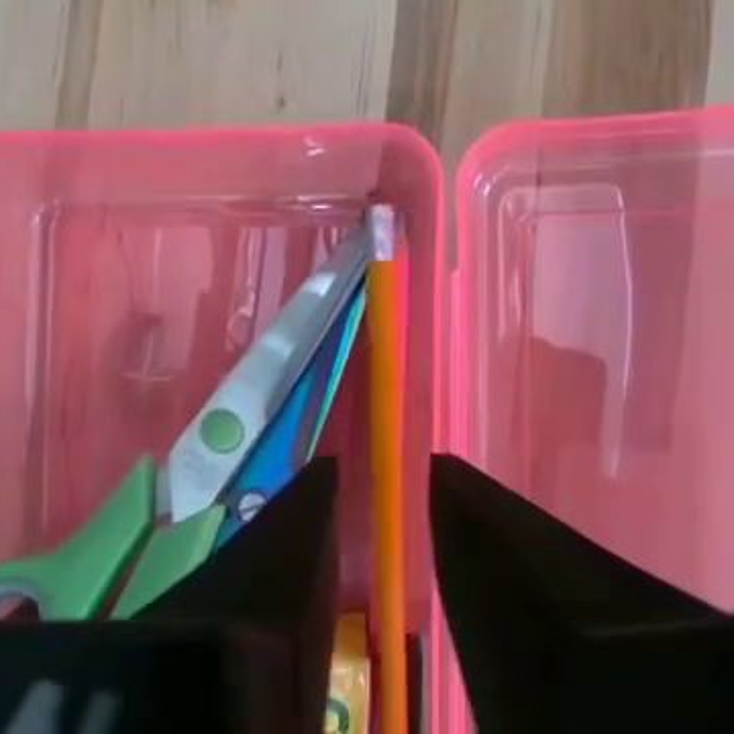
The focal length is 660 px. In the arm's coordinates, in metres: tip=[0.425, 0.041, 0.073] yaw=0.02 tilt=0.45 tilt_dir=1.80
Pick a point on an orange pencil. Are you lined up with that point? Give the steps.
Orange pencil: pixel (388, 437)
Where the gripper would land: (393, 462)
Gap right in the picture ≈ -0.002 m
Gap up in the picture ≈ 0.006 m
Picture right, in the arm's axes = (cos(yaw), sin(yaw)) = (cos(0.02), sin(0.02)) = (1.000, 0.020)
Picture up, in the arm's axes = (-sin(yaw), cos(yaw)) = (-0.020, 1.000)
Move = gap right · picture right + gap up · picture up = -0.002 · (1.000, 0.020) + 0.006 · (-0.020, 1.000) = (-0.002, 0.006) m
Target = tip + move = (0.425, 0.041) + (-0.002, 0.006) = (0.423, 0.047) m
Distance to move = √((-0.002)² + 0.006²) = 0.006 m
Lined up (within 0.02 m)? 0.006 < 0.02, so yes
